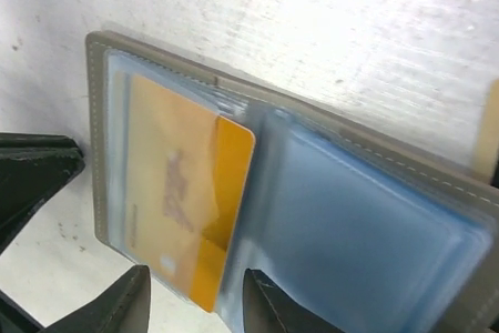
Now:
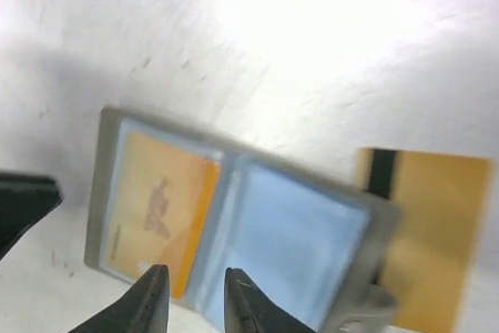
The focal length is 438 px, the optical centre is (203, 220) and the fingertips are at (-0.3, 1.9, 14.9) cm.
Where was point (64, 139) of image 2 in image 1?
[49, 79]
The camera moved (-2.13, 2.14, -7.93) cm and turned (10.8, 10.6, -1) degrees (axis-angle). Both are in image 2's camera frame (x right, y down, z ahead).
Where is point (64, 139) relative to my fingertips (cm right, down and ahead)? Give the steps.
In image 1: (49, 79)
Lens distortion: small
With the camera's turn undone = (49, 79) rotated by (-10.8, -10.6, 1) degrees = (-38, 155)
Parallax in x = -38 - 64 = -102 px
Pixels from centre = -38 - 203 = -241 px
Depth = (focal length · move right - pixels from centre · move ahead) / parallax = (438 · (-2.13) - (-241) · (-7.93)) / (-102) = (-932.94 - 1911.13) / (-102) = -2844.07 / (-102) = 27.9 cm
Right of the camera = (x - centre x) · depth / focal length = (64 - 203) · 27.9 / 438 = -8.9 cm
Down from the camera = (y - centre y) · depth / focal length = (139 - 220) · 27.9 / 438 = -5.2 cm
Offset = (right, down, depth) - fingertips = (-8.9, -5.2, 27.9) - (-0.3, 1.9, 14.9) = (-8.6, -7.1, 13.0) cm
Would closing now pinch that exact spot? no
